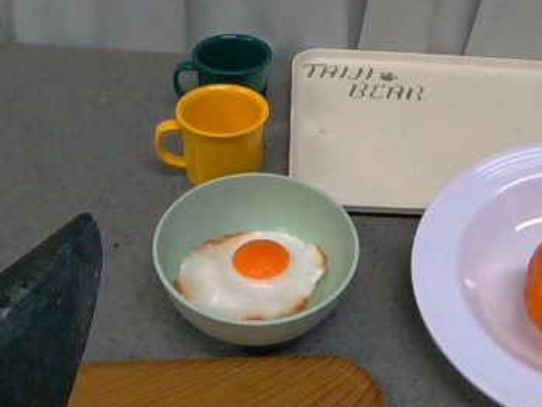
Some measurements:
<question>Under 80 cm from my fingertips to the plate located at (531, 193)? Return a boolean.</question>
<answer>true</answer>
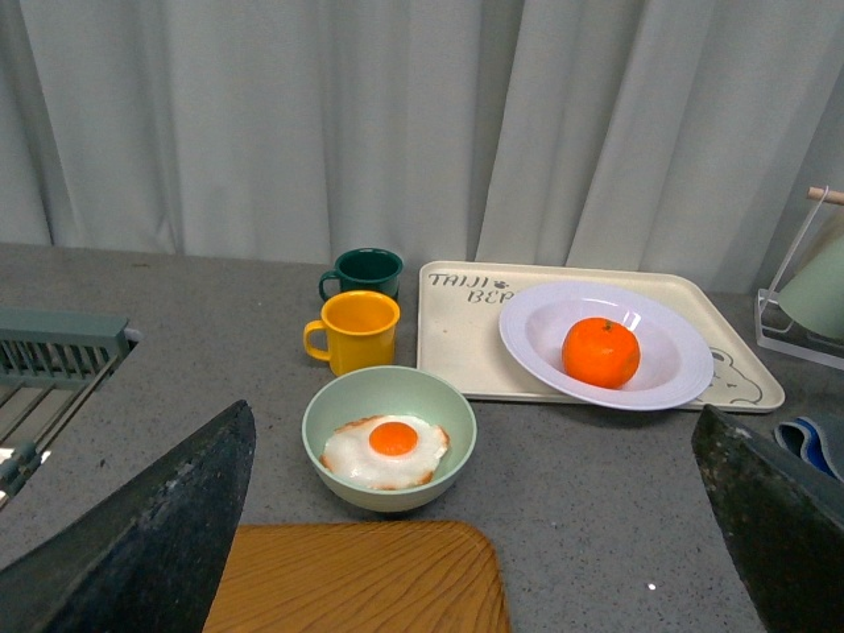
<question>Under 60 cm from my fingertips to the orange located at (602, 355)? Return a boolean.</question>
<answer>true</answer>
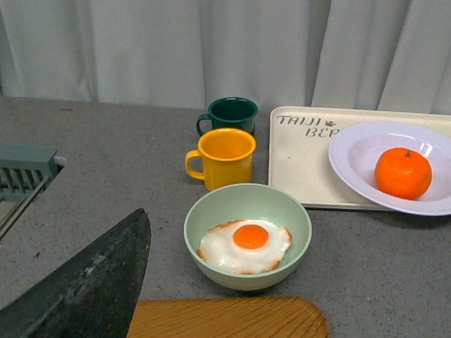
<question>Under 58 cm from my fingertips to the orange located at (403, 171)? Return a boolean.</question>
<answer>true</answer>
